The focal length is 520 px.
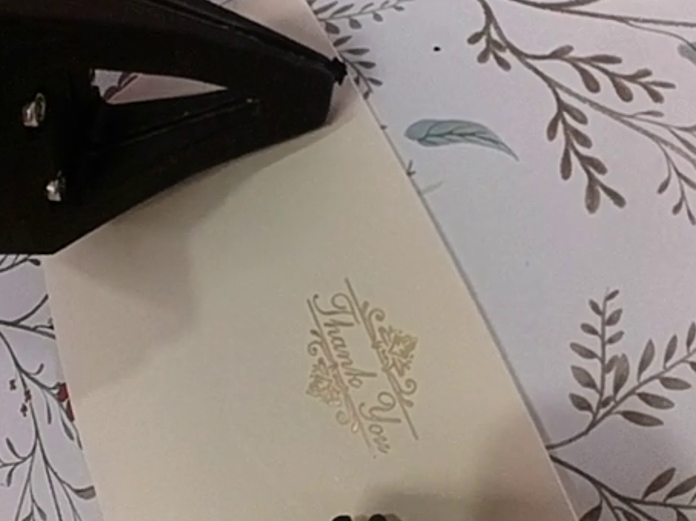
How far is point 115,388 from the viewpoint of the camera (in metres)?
0.126

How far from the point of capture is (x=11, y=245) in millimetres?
107

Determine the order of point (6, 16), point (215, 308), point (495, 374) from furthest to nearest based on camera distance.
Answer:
point (215, 308) → point (495, 374) → point (6, 16)

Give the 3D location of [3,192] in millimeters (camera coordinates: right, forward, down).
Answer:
(-74, 95, -15)

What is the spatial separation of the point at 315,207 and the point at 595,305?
0.208 feet

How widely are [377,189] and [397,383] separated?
1.64 inches

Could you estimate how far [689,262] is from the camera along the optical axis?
0.087 meters

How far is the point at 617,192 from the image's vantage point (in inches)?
3.73

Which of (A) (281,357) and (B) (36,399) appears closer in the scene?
(A) (281,357)

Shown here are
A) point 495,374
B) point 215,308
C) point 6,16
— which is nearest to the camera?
point 6,16

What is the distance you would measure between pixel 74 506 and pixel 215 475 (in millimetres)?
54

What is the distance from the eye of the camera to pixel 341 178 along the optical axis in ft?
0.382

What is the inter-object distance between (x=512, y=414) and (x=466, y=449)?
0.036ft

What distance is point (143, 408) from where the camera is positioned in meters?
0.121

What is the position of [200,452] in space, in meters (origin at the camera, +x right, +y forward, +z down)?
(-0.034, 0.113, 0.045)

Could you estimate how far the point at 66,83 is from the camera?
0.097m

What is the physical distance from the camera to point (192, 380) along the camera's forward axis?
11.8cm

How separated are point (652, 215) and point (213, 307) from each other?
98 millimetres

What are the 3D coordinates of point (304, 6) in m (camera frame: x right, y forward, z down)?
(-0.012, 0.134, -0.071)

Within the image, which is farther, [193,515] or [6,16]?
[193,515]

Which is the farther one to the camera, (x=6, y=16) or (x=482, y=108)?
(x=482, y=108)

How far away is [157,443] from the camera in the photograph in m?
0.118
